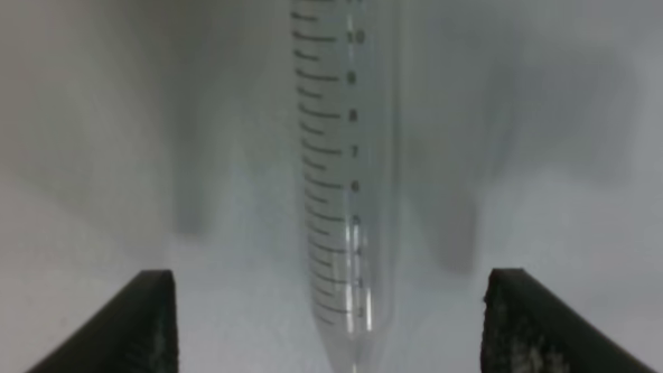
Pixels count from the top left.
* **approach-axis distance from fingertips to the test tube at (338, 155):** 20 millimetres
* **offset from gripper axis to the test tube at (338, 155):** 2 millimetres right, 23 millimetres up
